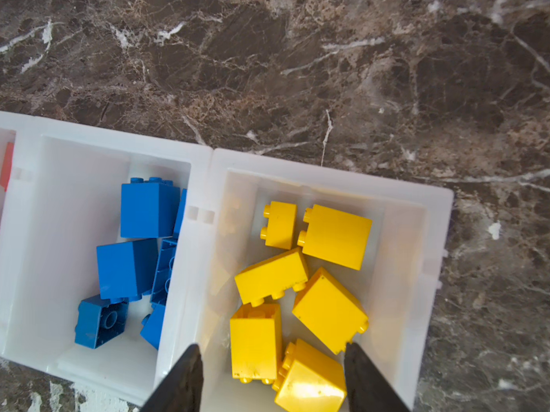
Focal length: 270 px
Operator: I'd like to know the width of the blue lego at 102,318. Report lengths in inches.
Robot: 1.4in.
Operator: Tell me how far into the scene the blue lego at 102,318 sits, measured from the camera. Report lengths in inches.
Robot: 8.3in.
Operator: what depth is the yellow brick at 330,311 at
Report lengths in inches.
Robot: 6.8in.
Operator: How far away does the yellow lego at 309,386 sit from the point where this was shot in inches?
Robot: 6.8in.
